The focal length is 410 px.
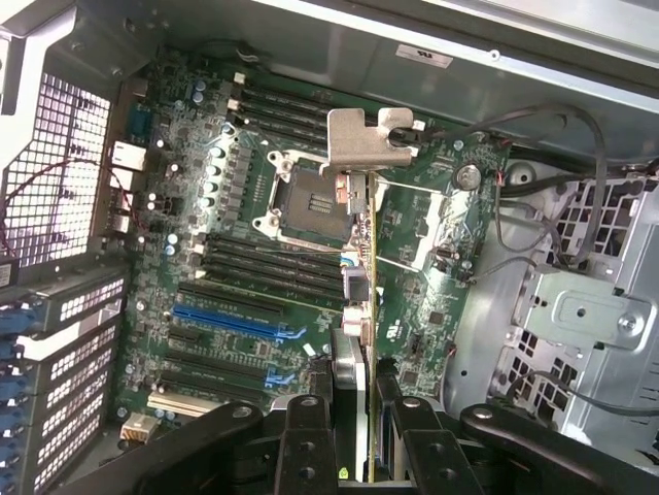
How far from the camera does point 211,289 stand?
13.47 inches

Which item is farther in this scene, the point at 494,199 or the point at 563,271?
the point at 494,199

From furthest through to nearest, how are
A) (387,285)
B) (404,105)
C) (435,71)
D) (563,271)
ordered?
(387,285)
(404,105)
(563,271)
(435,71)

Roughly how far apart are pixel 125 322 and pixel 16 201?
16.0 centimetres

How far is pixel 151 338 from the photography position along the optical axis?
35.0 centimetres

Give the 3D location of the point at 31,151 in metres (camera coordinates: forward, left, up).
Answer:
(0.217, 0.161, 0.055)

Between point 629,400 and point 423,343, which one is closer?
point 629,400

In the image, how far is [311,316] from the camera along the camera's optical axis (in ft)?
1.148

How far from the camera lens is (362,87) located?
0.304 meters

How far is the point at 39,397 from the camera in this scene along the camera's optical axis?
24.8 centimetres

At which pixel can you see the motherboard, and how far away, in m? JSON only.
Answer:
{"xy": [257, 259], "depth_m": 0.339}

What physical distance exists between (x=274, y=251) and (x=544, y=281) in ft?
0.664

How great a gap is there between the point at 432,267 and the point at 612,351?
0.459ft

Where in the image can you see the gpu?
[360,259]

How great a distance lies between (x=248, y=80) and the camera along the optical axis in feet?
1.045

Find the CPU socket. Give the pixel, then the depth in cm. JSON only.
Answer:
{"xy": [309, 196], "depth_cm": 33.4}

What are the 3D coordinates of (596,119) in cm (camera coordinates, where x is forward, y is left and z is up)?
(23.7, -15.9, 7.9)

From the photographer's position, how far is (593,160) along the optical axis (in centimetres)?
33.2

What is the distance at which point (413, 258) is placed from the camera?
1.134 feet

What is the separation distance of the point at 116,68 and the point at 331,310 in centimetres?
23.5
